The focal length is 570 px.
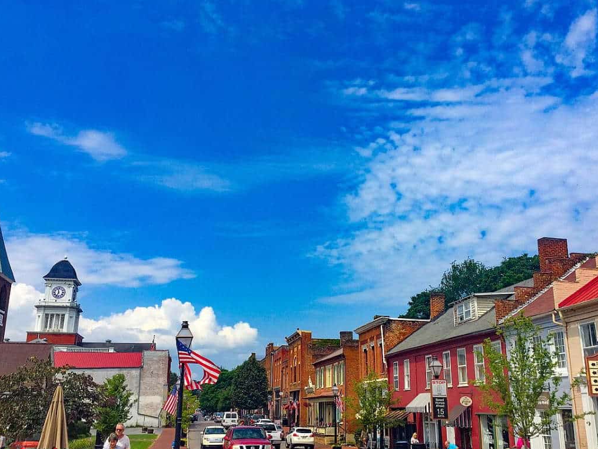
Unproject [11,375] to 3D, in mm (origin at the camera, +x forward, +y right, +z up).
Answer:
(23976, -12009, -6295)

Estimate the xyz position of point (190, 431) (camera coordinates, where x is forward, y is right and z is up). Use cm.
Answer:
(7483, -1420, -2719)

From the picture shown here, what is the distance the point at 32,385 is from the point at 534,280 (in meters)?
22.9

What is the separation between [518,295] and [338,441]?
962 inches

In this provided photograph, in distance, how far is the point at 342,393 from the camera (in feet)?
167

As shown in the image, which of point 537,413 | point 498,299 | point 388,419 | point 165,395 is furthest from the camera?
point 165,395

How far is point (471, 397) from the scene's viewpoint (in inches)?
1113

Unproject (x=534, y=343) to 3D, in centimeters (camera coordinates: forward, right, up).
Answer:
(2261, 951, -479)

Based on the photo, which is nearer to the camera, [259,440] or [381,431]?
[259,440]

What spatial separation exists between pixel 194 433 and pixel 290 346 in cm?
1589

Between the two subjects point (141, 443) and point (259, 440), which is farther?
point (141, 443)

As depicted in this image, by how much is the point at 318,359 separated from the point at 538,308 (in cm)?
4244

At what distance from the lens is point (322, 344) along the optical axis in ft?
220

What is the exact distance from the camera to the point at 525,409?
19.2 meters

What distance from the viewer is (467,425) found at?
28546mm

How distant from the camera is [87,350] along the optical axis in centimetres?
7204

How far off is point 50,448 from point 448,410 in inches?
870

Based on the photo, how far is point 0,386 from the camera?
24643 millimetres

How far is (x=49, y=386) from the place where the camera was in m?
22.6

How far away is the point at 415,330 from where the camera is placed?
4098 centimetres

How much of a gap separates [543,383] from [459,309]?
557 inches

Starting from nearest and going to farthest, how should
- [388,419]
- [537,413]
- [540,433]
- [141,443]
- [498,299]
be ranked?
[540,433]
[537,413]
[498,299]
[388,419]
[141,443]
